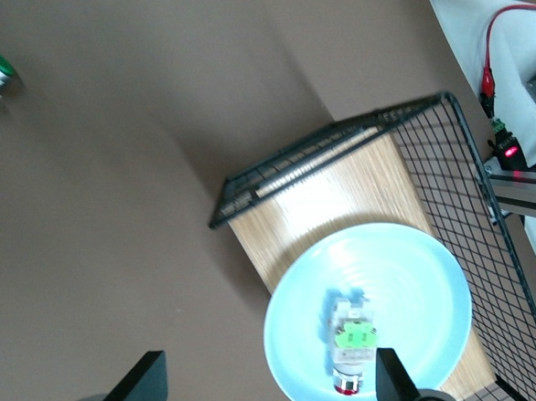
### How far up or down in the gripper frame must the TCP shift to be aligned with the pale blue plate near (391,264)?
To bring the jaws onto the pale blue plate vertically in the wrist view, the gripper should travel 13 mm up.

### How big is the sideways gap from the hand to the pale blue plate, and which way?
For the fingers to line up with the pale blue plate, the hand should shift 94 mm right.

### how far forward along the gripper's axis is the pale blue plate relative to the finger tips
Counting only the direction the gripper points, the pale blue plate is ahead of the jaw tips by 149 mm.

